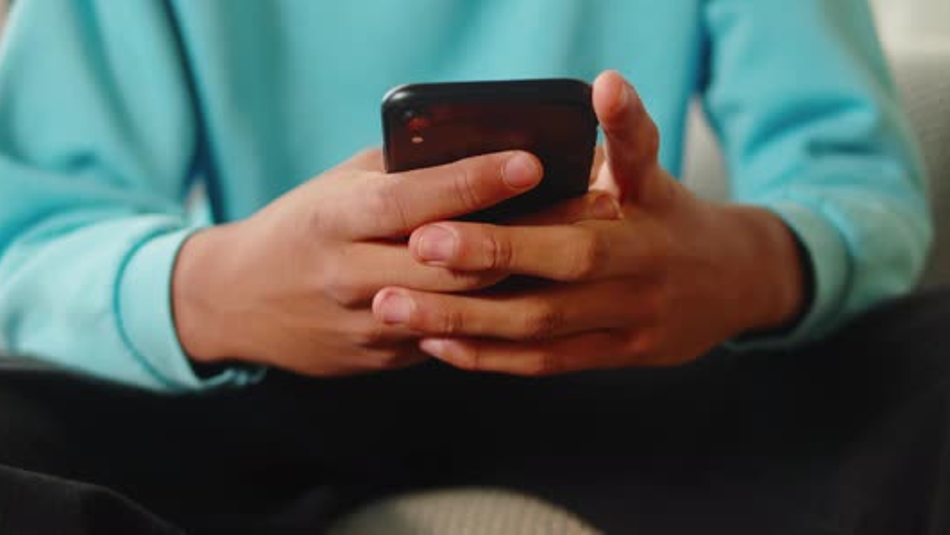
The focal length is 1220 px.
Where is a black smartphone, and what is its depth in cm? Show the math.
Pixel: (496, 131)
Opposite edges: (381, 118), (594, 142)
Size in the image = sqrt((594 - 381)**2 + (142 - 118)**2) = 214 px
True size ~ 7.4 cm
Distance = focal length * true size / size in the image = 1220 * 7.4 / 214 = 42.2 cm
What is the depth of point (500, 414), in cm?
58.8
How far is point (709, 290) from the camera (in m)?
0.50
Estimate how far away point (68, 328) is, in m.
0.54
